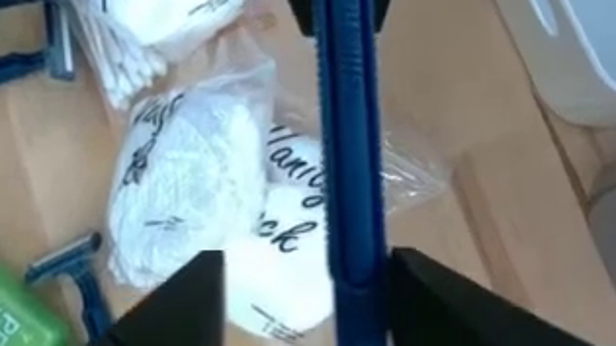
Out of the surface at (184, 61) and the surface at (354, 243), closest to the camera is the surface at (354, 243).
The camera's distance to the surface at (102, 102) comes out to 29 cm.
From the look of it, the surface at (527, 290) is 26 cm from the camera.
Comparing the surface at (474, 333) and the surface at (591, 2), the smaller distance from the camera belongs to the surface at (474, 333).
